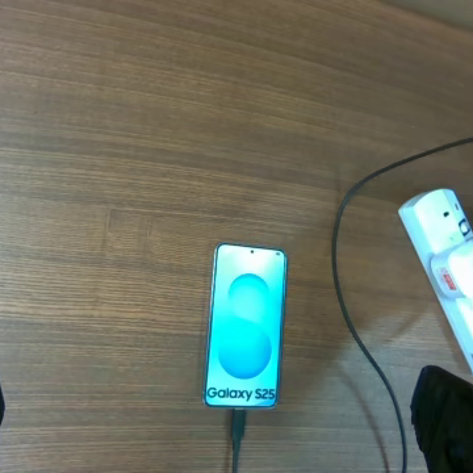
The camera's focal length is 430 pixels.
Operator: Give me a length estimate for the phone.
A) 66mm
B) 144mm
Robot: B
Operator: I'm curious how wide the phone is.
A) 69mm
B) 39mm
Robot: A
